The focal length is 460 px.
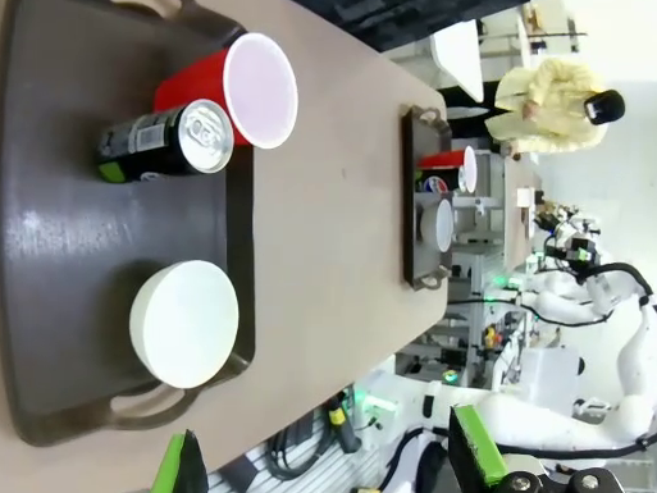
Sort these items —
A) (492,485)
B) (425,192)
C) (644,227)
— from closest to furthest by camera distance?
(492,485) → (425,192) → (644,227)

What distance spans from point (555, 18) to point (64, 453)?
5.184 m

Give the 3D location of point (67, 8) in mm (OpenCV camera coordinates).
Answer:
(-220, -208, 319)

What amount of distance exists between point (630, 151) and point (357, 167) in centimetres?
438.5

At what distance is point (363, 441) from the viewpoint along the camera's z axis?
1250 mm

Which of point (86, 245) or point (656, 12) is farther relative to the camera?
point (656, 12)

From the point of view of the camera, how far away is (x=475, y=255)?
9.849 feet

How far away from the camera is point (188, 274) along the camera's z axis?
1.312ft

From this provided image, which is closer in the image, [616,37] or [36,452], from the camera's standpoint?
[36,452]

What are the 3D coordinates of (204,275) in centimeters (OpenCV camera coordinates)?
(-11.4, 2.7, 41.8)

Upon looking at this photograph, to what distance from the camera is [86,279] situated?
36.7 centimetres

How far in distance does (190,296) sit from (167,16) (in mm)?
286

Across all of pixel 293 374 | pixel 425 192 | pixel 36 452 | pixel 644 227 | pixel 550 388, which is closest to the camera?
pixel 36 452

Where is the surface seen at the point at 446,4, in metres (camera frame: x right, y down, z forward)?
(0.195, -0.387, 0.664)

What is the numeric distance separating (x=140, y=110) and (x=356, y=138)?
468 mm

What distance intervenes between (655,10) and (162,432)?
515.7cm

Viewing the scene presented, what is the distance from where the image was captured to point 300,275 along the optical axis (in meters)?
0.684

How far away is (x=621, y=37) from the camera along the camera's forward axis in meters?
3.668

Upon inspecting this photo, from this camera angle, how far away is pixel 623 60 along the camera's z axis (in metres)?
3.713

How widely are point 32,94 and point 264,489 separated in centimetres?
86.1

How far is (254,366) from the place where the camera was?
1.952 ft

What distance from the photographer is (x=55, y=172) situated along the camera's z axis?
0.333m
